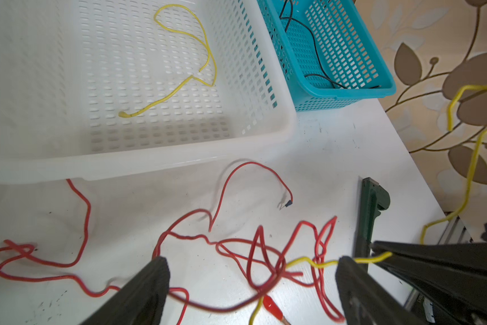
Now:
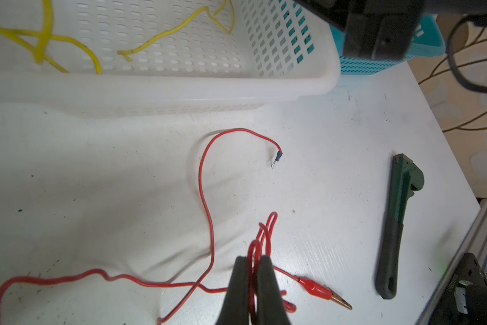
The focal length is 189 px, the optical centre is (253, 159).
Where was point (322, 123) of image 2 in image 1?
[296, 155]
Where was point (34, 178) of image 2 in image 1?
[48, 222]
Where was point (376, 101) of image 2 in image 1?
[346, 131]
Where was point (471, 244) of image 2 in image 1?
hidden
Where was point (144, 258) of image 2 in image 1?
hidden
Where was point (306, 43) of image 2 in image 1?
[271, 99]
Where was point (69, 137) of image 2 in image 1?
[77, 185]
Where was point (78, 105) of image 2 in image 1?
[95, 176]
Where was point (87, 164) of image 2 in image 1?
[91, 206]
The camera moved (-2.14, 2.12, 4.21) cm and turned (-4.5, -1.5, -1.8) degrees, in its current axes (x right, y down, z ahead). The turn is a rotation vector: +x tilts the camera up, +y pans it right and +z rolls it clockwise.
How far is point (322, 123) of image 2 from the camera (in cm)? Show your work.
Same point in image 1: (296, 155)
Lens distortion: small
Without the rotation = (296, 155) rotated by (4.5, 1.5, 1.8) degrees = (302, 141)
Shift in x = 302 - 322 = -20 px
Pixels from centre = 302 - 253 = 49 px
Depth = (focal length · move right - pixels from centre · move ahead) / shift = (189 · (-2.14) - 49 · 4.21) / (-20) = (-404.46 - 206.29) / (-20) = -610.75 / (-20) = 30.5 cm
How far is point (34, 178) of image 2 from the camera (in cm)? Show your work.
Same point in image 1: (48, 222)
Lens distortion: small
Without the rotation = (48, 222) rotated by (4.5, 1.5, 1.8) degrees = (61, 198)
Shift in x = 61 - 34 = 27 px
Pixels from centre = 61 - 253 = -192 px
Depth = (focal length · move right - pixels from centre · move ahead) / shift = (189 · (-2.14) - (-192) · 4.21) / 27 = (-404.46 - (-808.32)) / 27 = 403.86 / 27 = 15.0 cm
